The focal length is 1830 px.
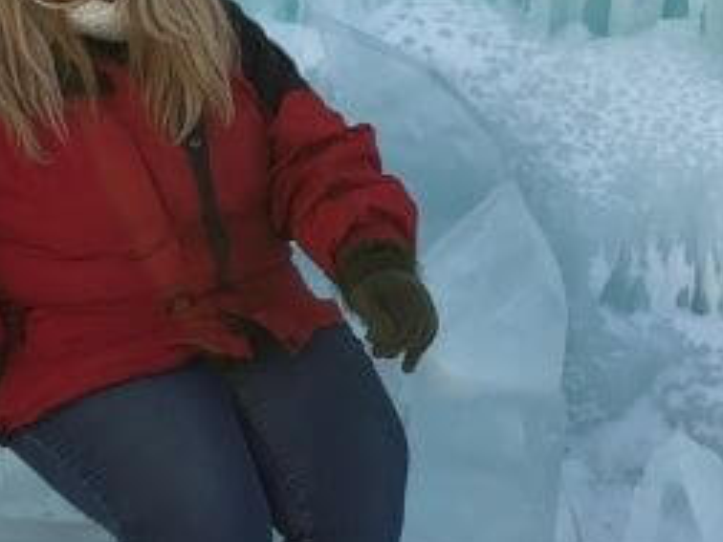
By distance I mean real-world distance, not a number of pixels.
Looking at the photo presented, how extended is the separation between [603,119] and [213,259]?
1.45 m

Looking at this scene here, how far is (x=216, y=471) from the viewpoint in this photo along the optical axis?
6.83 feet

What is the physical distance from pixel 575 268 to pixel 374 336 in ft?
4.81

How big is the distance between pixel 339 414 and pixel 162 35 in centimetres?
51

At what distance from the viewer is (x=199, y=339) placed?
2.18 meters

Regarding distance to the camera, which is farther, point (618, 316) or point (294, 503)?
point (618, 316)

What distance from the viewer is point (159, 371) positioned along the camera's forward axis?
216 centimetres

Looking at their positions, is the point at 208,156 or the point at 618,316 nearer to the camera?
the point at 208,156

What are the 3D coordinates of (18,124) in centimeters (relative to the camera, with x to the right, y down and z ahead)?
(-41, -17, 215)

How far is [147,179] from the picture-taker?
220 cm

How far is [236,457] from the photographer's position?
2116 millimetres

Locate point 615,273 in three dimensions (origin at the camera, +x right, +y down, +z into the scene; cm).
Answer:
(50, 0, 361)

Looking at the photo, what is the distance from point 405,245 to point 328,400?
0.68 feet

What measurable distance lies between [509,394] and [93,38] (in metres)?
0.89

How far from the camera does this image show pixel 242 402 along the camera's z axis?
220 cm

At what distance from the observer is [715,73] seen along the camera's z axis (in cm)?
355

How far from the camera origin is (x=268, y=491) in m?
2.18

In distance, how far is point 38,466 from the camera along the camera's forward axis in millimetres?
2169

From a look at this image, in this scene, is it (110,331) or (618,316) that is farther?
(618,316)

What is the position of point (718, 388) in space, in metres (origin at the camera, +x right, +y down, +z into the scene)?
(0.69, 0.23, 3.62)

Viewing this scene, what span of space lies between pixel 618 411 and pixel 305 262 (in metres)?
0.93
